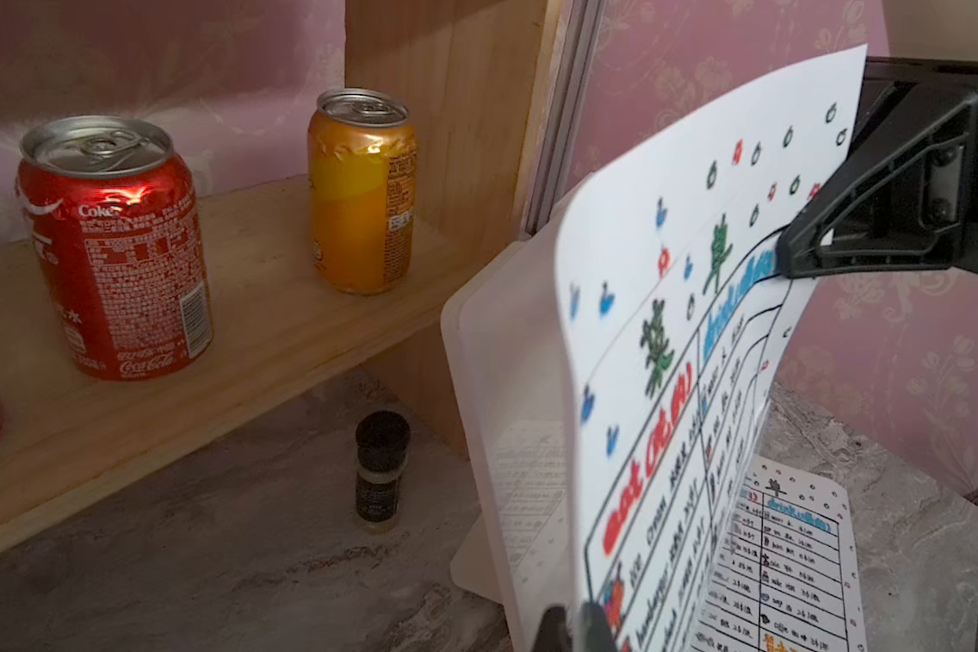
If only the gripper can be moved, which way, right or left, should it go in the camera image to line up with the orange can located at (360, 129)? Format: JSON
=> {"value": "left"}
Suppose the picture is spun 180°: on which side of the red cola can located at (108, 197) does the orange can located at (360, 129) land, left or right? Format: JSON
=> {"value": "left"}
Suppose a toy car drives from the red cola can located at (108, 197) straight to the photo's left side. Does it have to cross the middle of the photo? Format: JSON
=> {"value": "no"}
